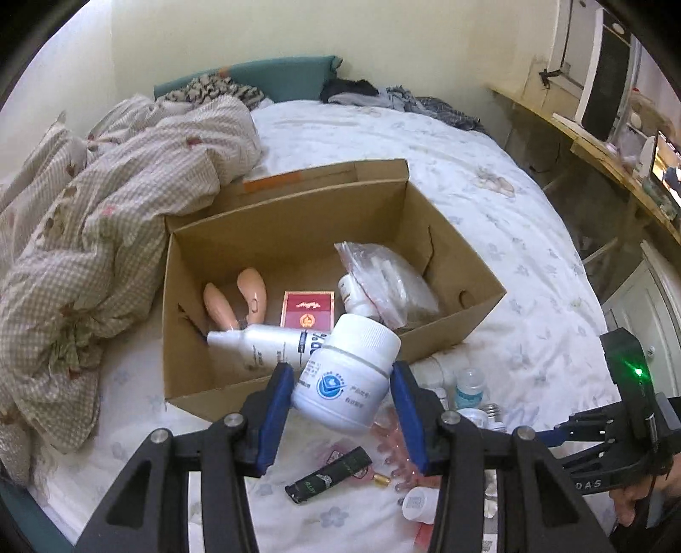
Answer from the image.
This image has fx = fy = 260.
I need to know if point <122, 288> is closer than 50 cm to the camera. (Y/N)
Y
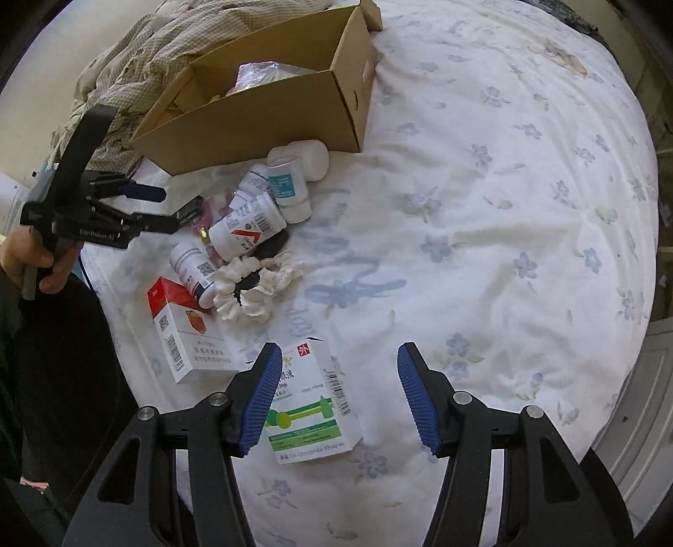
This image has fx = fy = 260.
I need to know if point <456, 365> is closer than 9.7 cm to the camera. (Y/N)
N
